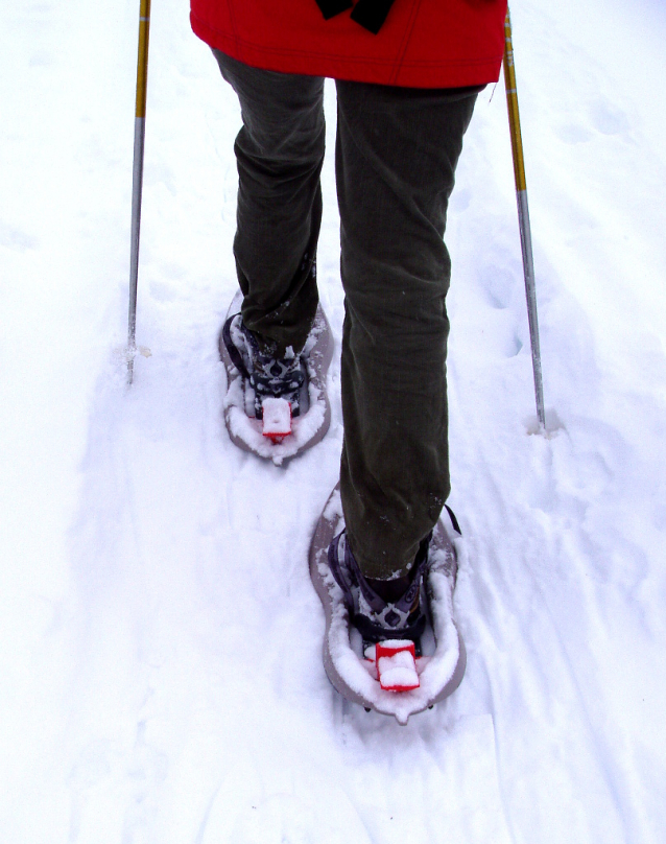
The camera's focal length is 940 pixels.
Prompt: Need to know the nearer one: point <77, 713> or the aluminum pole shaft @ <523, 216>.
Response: That would be point <77, 713>.

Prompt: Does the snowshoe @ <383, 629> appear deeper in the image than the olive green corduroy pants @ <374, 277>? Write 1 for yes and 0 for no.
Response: 1

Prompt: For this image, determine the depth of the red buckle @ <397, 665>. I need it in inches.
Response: Somewhere near 49.0 in.

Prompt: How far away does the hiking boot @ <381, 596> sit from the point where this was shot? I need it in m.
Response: About 1.284 m.

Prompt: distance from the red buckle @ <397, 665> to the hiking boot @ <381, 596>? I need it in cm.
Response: ~9.5 cm

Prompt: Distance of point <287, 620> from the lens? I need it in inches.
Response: That's 54.7 in.

